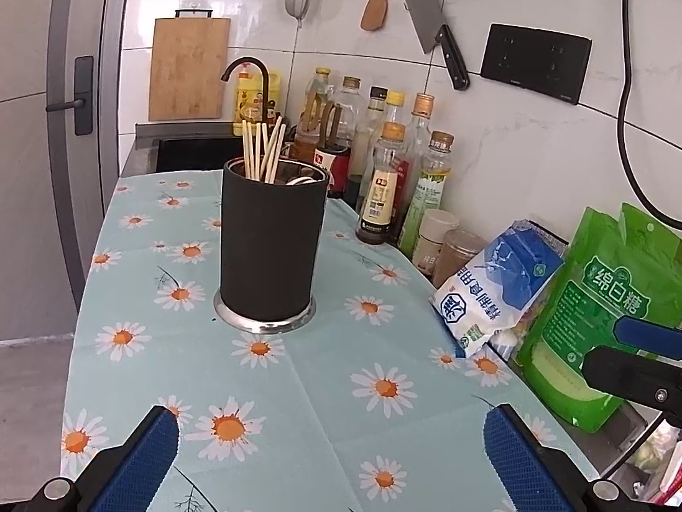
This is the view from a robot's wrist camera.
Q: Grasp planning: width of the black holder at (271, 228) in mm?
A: I'd estimate 97 millimeters.
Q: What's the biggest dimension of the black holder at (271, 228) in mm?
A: About 181 millimeters, I think.
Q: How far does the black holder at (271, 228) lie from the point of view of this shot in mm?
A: The camera is 345 millimeters from the black holder at (271, 228).
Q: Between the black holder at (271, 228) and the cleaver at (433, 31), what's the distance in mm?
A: Looks like 477 millimeters.
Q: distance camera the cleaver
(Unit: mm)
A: It's about 512 millimeters away.
